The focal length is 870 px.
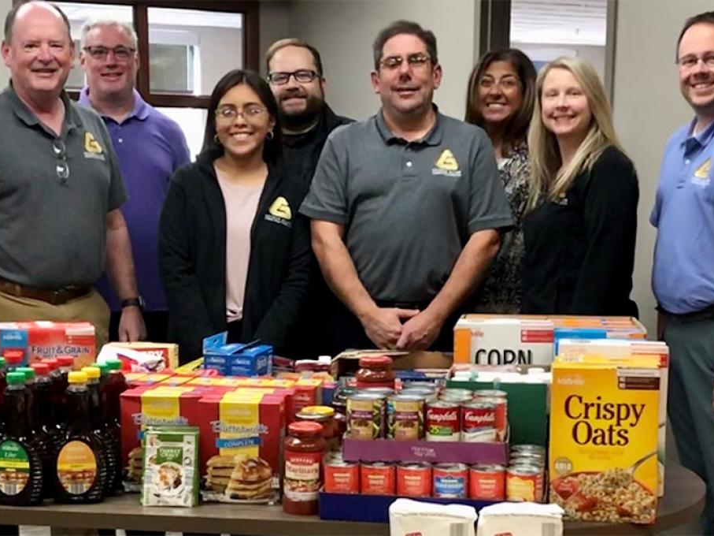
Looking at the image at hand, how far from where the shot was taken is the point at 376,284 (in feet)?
9.38

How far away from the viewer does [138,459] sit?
5.86 ft

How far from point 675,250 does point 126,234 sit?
1905mm

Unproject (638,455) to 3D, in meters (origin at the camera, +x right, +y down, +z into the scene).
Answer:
(0.53, 0.35, 1.63)

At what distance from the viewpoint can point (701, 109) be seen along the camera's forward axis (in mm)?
2774

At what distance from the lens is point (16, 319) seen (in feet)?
9.05

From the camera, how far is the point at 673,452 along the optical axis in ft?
10.3

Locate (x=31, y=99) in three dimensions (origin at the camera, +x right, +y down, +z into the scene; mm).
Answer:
(-1071, -552, 2871)

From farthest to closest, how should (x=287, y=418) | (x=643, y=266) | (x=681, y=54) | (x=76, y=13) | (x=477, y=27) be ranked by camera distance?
(x=76, y=13) > (x=477, y=27) > (x=643, y=266) > (x=681, y=54) > (x=287, y=418)

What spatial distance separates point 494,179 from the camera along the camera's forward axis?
287cm

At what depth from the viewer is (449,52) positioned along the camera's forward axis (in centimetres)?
484

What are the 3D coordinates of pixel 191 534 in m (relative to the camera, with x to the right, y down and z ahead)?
(-0.36, 0.58, 1.91)

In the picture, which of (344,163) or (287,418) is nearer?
(287,418)

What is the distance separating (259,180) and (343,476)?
1.47 meters

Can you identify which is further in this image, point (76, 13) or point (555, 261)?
point (76, 13)

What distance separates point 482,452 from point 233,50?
7.13 meters

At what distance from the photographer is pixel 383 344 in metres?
2.75

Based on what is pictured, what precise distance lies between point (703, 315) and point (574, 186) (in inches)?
22.8

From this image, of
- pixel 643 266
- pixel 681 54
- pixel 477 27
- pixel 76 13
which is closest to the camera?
pixel 681 54

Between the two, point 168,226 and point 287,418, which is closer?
point 287,418

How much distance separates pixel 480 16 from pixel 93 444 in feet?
11.5

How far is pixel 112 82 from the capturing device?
3.48m

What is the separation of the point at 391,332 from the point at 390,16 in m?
3.35
